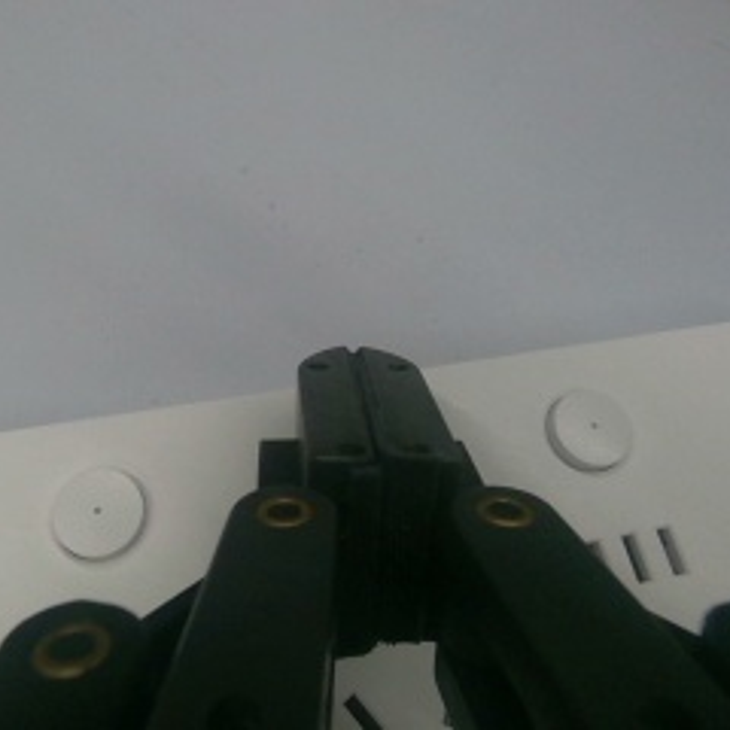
1. From the camera's view, which side of the power strip faces away from the round white button at (x=98, y=509), right or left, so a sideways reach there won't hit the round white button at (x=98, y=509)?
right
2. Suppose wrapping paper unrolled sideways across the frame reached the round white button at (x=98, y=509) first and the power strip second. Which edge, right or left, did it start at?
left
